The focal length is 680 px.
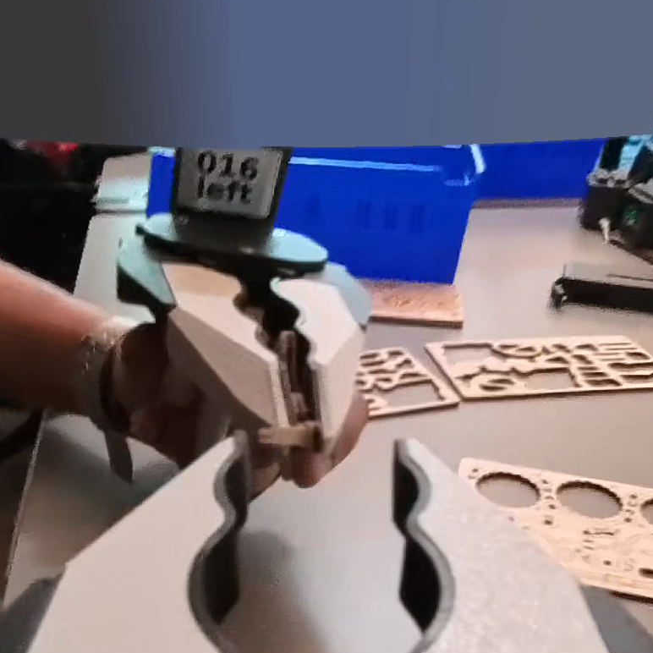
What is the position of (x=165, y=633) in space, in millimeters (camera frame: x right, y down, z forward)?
(-20, 38, 78)

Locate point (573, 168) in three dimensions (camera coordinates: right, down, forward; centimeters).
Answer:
(34.8, -20.6, 104.7)

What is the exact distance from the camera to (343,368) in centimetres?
20.2

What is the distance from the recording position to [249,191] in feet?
1.004

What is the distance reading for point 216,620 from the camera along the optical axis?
0.096 m

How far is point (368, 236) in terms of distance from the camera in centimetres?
64.2

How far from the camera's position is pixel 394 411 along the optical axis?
42.7 cm

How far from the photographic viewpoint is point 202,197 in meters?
0.305

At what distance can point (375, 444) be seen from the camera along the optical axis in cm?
39.5

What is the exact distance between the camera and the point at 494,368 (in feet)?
1.615

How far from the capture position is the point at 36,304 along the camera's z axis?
0.365m
